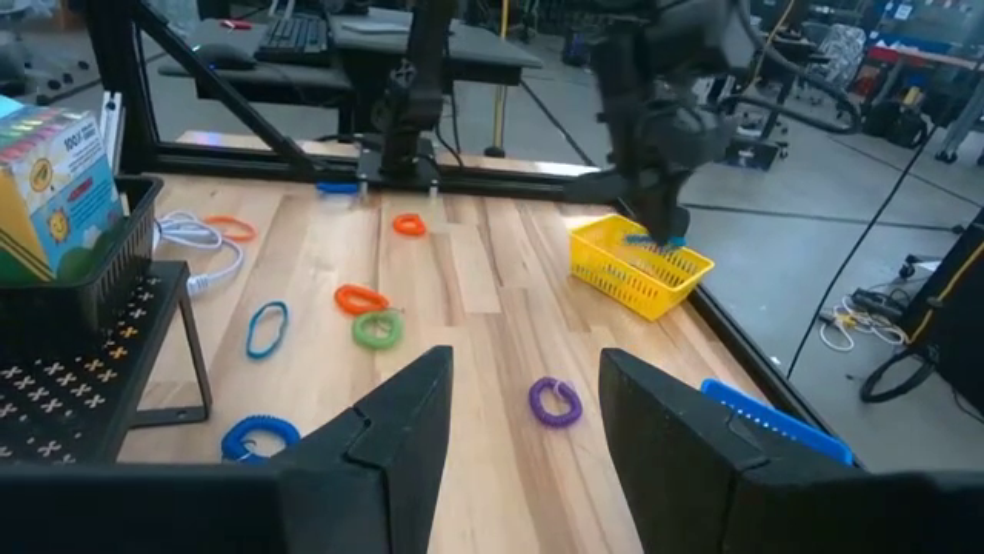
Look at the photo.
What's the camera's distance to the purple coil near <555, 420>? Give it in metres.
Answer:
0.426 metres
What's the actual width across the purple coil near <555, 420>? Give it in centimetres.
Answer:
4.9 centimetres
